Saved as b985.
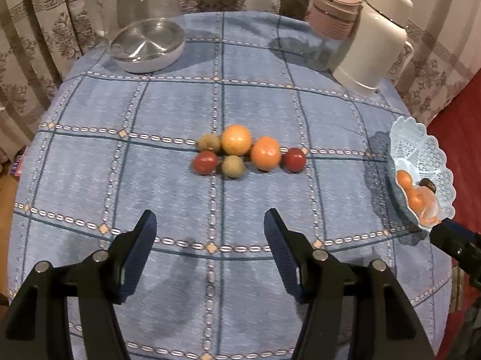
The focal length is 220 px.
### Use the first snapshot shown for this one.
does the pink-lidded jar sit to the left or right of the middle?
right

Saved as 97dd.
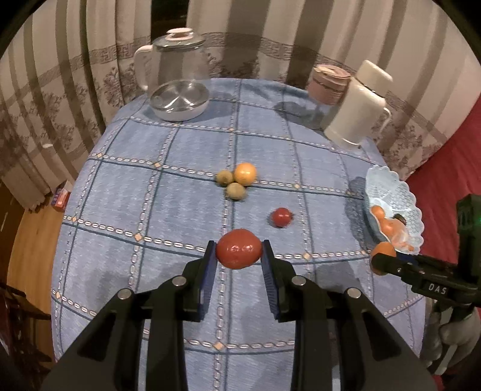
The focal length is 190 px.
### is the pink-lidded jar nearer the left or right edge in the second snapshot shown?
right

